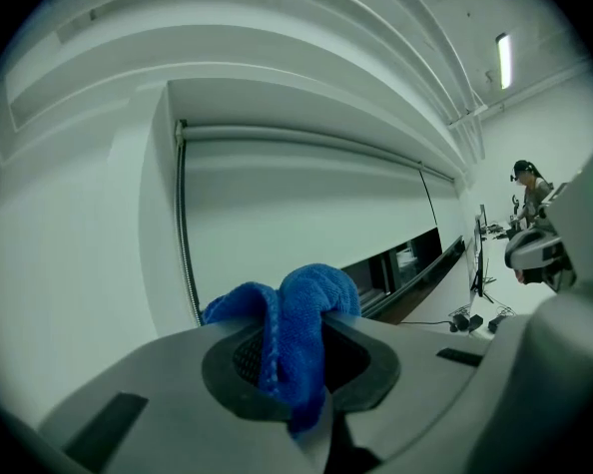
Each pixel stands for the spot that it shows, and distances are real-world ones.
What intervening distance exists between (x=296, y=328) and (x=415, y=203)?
4.335 feet

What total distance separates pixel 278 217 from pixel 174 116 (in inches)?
19.90

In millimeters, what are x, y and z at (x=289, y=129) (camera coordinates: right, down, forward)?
(-31, -457, 553)

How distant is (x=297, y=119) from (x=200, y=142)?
1.297ft

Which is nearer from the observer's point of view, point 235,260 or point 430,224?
point 235,260

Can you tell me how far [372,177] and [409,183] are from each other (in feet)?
1.67

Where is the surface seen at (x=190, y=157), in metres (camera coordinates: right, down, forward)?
(-0.366, -0.273, 0.415)

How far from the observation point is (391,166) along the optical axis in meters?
0.91

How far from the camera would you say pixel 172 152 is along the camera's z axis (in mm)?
345

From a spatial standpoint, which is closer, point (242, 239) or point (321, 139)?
point (242, 239)

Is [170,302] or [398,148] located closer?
[170,302]

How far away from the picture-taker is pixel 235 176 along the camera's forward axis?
472 mm

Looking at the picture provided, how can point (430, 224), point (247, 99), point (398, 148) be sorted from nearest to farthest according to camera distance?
point (247, 99)
point (398, 148)
point (430, 224)

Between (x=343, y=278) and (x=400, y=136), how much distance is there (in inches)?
42.51

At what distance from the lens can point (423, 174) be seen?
1.18 m

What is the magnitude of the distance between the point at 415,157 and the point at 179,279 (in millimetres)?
1694

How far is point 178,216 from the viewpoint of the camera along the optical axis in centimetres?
37.4

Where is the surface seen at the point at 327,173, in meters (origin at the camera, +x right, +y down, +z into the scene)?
(0.143, -0.289, 0.641)

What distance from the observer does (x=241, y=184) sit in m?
0.48

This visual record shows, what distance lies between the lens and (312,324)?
8.6 cm

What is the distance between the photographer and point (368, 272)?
0.80 meters

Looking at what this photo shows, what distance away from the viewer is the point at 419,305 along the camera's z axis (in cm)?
79.0

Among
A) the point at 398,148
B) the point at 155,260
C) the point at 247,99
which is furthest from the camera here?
the point at 398,148
